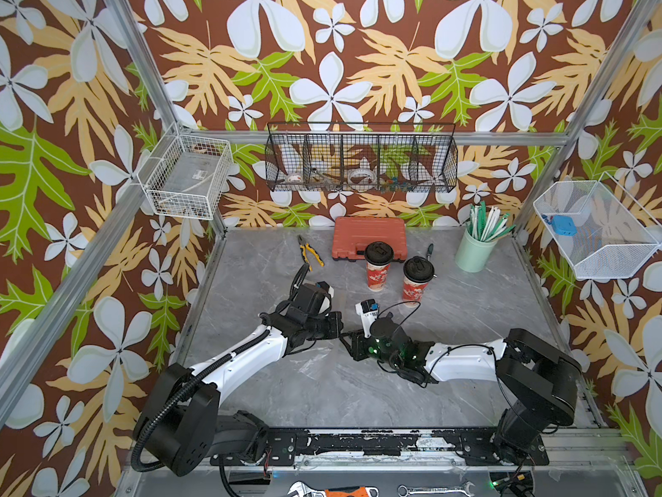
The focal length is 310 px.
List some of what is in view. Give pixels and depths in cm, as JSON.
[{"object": "blue object in basket", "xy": [561, 225], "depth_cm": 87.2}, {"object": "black base rail", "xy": [299, 446], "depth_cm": 76.2}, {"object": "white green straws bundle", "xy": [485, 222], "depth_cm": 102.3}, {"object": "black wire basket", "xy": [307, 156], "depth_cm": 98.2}, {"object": "white mesh basket", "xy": [614, 237], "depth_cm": 79.3}, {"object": "white wire basket", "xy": [185, 176], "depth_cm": 87.1}]
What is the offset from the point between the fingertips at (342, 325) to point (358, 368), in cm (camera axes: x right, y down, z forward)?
4.5, 12.6, 1.6
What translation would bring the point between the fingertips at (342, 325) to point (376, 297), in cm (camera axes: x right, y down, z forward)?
10.9, -5.7, 17.3
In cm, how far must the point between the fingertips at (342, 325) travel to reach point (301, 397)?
22.0
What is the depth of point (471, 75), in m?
0.828
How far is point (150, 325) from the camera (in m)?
0.840
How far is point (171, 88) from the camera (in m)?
0.855
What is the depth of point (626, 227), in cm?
75.2
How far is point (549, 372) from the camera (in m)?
0.481
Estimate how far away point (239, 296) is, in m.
1.035
